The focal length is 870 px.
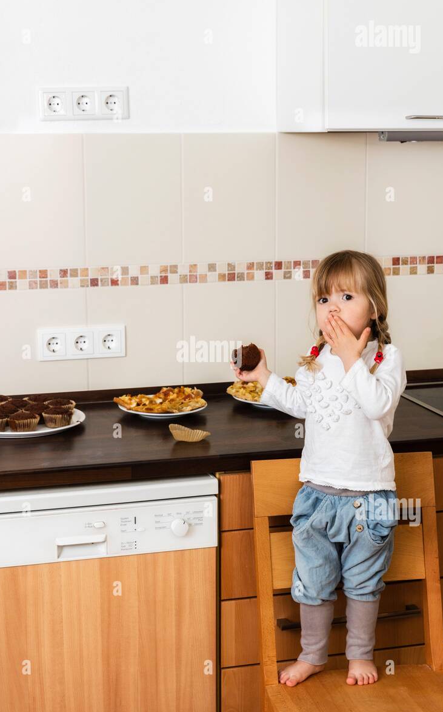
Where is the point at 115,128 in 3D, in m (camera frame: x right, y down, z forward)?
(-0.27, -0.58, 2.23)

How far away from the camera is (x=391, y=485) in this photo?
1.72 m

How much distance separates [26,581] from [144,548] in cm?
25

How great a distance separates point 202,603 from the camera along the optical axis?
6.07 ft

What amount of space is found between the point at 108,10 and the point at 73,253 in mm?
609

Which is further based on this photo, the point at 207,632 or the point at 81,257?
the point at 81,257

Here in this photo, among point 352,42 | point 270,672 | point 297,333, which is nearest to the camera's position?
point 270,672

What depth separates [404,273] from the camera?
249 centimetres

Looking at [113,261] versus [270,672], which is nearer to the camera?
[270,672]

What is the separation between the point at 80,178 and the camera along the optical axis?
2214 mm

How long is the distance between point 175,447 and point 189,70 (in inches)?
39.6

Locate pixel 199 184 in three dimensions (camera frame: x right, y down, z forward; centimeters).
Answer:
(-6, -45, 230)

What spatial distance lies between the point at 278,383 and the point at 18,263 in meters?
0.81

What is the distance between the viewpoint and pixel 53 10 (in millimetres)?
2162

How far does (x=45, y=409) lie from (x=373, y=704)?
3.23 feet

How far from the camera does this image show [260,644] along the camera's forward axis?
172 centimetres

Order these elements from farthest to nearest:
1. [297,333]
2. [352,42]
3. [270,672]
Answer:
[297,333], [352,42], [270,672]

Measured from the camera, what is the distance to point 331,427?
1.72m

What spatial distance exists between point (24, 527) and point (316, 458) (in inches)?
23.7

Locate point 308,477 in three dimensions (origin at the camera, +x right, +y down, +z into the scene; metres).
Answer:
(0.17, 0.24, 1.74)

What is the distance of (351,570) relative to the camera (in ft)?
5.68

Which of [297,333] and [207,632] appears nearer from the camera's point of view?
[207,632]

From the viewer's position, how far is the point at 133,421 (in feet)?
7.00
